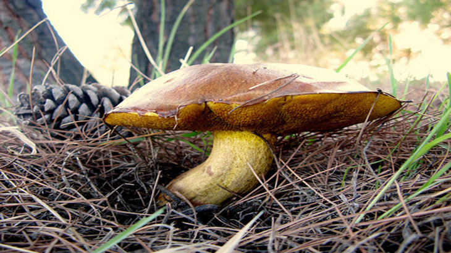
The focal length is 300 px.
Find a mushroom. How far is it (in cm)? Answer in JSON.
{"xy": [244, 118], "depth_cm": 11.6}
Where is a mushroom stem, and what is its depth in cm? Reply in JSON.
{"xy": [225, 169], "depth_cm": 14.1}
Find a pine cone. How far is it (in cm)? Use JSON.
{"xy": [69, 107], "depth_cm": 18.0}
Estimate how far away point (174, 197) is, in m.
0.14
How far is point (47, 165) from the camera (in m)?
0.15
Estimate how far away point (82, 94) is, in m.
0.18
